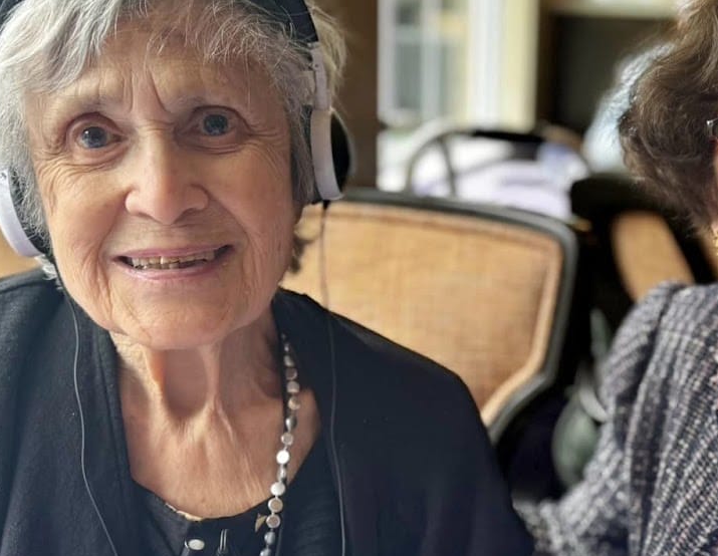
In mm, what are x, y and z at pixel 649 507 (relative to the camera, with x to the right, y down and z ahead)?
(254, 200, 1017)

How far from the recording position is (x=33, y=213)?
794 millimetres

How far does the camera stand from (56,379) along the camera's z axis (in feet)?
2.70

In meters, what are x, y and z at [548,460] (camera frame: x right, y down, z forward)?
(0.18, 0.18, 1.14)

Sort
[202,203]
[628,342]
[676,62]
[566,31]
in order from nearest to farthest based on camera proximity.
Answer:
[202,203] → [676,62] → [628,342] → [566,31]

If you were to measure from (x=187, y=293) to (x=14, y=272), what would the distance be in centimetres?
18

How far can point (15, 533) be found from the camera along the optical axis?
0.81 metres

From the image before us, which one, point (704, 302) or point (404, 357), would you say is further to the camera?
point (704, 302)

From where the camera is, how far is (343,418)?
2.73 ft

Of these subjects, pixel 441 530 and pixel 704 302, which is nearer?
pixel 441 530

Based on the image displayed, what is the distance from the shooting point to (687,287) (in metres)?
1.10

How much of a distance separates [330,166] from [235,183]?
0.09m

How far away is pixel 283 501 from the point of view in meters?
0.81

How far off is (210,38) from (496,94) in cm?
459

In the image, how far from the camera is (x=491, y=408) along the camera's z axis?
3.36 ft

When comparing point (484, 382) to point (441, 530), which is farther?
point (484, 382)

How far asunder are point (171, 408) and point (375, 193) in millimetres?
428

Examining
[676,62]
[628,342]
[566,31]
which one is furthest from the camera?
[566,31]

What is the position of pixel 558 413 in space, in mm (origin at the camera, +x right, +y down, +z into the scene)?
(191, 130, 1128)

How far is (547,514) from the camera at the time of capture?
1.08 metres

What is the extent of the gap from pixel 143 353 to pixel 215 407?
0.19ft

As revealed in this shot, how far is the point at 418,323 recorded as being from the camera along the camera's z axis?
3.25 feet

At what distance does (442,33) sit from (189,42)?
13.0 feet
